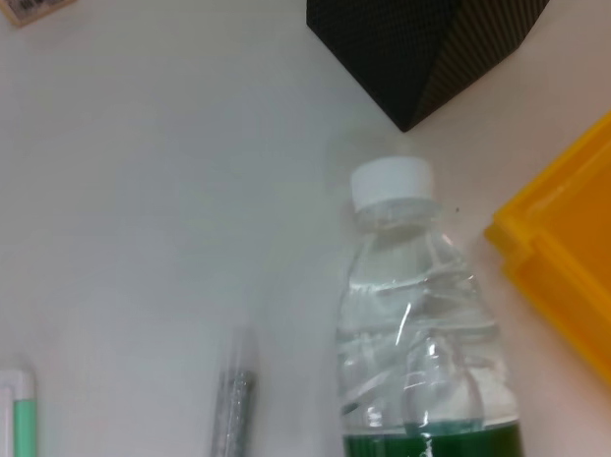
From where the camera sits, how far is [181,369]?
0.236m

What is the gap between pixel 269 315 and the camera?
24.1cm

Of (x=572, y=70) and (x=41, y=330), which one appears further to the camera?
(x=572, y=70)

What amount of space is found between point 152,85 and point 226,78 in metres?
0.033

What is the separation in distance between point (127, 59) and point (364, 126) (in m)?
0.111

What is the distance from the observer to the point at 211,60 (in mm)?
272

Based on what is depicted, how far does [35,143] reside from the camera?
260mm

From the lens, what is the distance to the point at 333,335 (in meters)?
0.239

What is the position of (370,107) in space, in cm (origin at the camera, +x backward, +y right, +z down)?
(-26.7, 2.9, -5.4)

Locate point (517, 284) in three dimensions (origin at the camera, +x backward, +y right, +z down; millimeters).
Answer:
(-216, 77, 20)

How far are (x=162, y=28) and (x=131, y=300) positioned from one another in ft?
0.411

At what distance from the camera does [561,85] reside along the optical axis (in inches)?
10.64

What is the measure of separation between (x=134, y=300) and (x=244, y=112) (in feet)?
0.308

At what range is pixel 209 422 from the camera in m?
0.230

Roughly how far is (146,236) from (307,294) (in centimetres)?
7.2

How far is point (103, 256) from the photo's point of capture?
24.8cm

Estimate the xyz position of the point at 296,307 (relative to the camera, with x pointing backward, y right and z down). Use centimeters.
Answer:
(-24.3, -0.4, 3.2)

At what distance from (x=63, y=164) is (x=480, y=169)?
0.589ft

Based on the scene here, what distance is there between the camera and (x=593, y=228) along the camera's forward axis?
249mm

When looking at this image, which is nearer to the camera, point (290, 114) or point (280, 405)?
point (280, 405)
